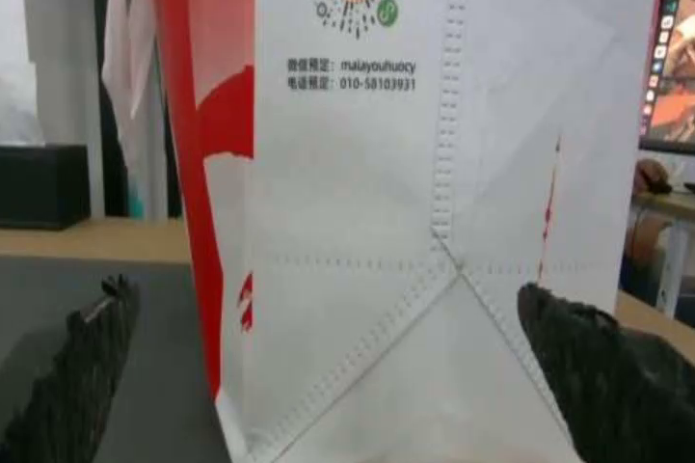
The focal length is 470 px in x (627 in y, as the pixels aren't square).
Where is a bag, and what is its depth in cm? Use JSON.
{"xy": [405, 124], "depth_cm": 21.3}
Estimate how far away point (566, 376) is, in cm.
10.8
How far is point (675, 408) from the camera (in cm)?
8.0
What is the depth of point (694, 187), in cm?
126.6
